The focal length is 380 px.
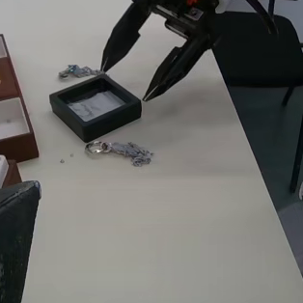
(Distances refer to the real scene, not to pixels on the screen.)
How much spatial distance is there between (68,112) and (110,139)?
0.048 m

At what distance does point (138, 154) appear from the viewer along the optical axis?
1.135 ft

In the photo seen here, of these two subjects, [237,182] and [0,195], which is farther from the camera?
[237,182]

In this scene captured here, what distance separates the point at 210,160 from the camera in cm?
34.5

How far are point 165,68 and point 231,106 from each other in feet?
0.285

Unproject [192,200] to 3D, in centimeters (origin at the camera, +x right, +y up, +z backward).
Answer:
(3.3, -4.0, -31.2)

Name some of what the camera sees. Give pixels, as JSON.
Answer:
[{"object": "black chair", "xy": [254, 23]}]

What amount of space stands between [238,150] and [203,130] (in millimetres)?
41

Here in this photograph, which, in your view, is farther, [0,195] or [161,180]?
[161,180]

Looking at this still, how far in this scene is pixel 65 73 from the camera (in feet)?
1.469

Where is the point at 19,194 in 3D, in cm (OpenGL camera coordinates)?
(-3.0, -1.0, -8.7)

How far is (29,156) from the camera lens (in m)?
0.339

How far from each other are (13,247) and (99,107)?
1.055ft

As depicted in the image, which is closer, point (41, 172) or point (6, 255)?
point (6, 255)

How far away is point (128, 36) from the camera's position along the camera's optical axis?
37.8 centimetres

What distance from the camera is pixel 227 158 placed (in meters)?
0.347

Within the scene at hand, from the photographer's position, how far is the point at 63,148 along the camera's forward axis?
360 mm

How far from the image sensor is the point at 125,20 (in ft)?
1.198
